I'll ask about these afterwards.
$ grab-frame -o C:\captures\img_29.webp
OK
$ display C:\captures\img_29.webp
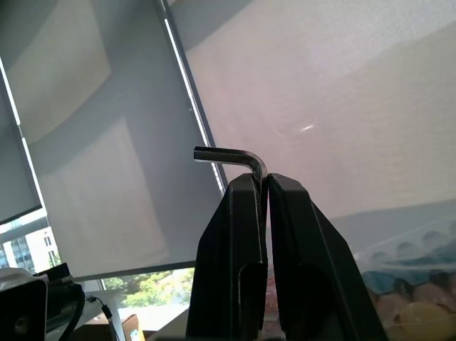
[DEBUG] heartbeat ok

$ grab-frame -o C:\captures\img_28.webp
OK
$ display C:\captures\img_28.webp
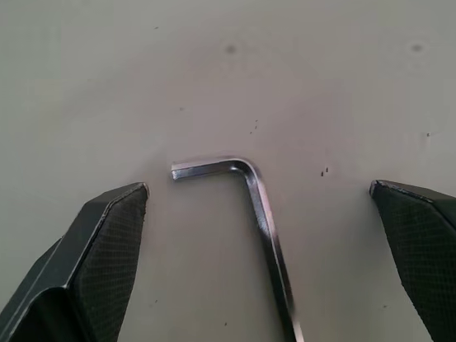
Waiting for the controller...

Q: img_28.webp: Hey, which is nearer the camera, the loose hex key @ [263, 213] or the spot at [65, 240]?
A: the spot at [65, 240]
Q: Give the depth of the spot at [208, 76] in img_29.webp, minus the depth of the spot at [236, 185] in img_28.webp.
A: 26.5 in
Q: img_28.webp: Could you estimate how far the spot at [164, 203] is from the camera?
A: about 3.9 in
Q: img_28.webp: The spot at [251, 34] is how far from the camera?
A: about 5.1 in
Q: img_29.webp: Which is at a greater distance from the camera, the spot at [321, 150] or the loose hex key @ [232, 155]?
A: the spot at [321, 150]
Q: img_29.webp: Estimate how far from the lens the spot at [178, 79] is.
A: about 32.2 in
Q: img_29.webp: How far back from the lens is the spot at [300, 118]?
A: about 26.9 in
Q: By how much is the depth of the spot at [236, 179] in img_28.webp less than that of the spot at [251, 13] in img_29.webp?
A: 23.0 in
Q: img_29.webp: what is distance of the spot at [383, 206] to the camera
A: about 24.4 in
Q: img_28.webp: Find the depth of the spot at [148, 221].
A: about 3.9 in
